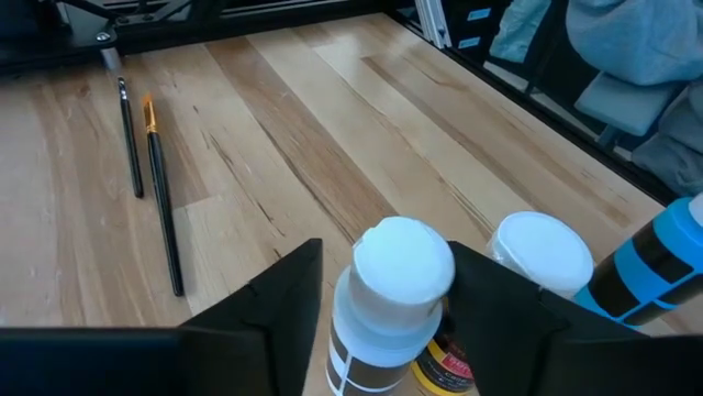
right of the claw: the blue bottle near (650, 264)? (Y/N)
Y.
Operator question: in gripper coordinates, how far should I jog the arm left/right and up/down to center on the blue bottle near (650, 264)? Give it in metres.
Right: 0.122 m, down: 0.025 m.
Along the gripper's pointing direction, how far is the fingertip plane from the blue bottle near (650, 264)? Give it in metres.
0.042 m.
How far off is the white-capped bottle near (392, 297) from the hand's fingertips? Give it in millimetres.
26 mm.
